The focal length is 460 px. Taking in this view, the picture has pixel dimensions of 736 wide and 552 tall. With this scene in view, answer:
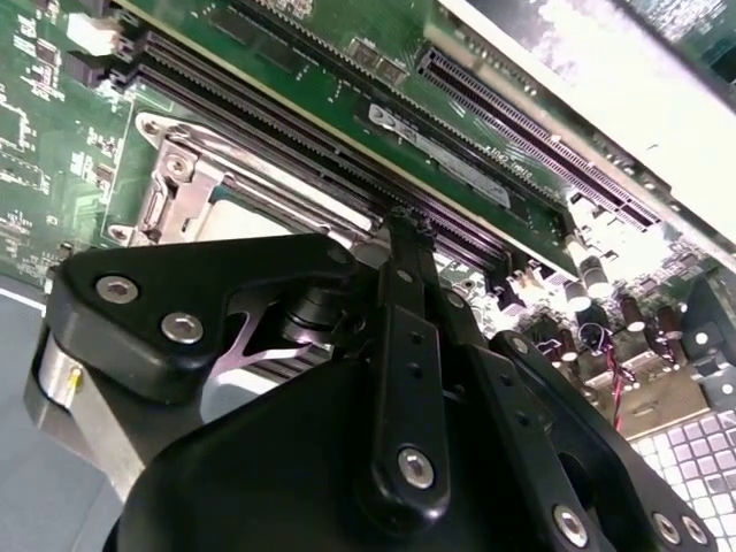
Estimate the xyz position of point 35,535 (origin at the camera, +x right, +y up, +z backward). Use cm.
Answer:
(-12.1, -9.6, -16.5)

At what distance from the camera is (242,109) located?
137mm

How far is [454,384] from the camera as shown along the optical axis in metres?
0.096

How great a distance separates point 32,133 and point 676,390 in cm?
25.0

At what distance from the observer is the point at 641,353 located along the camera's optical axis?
17.6cm

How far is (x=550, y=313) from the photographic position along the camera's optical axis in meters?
0.187

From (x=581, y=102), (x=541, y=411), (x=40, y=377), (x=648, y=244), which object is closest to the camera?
(x=581, y=102)

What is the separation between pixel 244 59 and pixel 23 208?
0.439 feet

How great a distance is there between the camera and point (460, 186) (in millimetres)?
121

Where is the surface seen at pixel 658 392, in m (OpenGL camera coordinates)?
(0.116, -0.047, -0.179)

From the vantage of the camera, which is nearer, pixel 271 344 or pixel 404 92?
pixel 271 344

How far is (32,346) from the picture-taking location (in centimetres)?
19.9

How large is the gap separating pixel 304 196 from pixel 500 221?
2.67 inches

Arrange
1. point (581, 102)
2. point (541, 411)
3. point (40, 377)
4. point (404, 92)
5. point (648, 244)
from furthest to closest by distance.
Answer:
point (648, 244), point (404, 92), point (541, 411), point (40, 377), point (581, 102)

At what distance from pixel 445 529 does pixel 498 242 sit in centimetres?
11.0

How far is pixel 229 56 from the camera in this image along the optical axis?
0.097m

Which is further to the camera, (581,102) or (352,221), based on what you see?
(352,221)

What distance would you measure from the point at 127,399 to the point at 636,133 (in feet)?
0.268

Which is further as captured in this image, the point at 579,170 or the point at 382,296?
the point at 579,170

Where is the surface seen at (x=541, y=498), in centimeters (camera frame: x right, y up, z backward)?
(2.5, -3.2, -6.5)

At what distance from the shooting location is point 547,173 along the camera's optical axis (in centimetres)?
14.2

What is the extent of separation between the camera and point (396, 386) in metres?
0.075

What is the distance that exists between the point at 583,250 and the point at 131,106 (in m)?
0.146
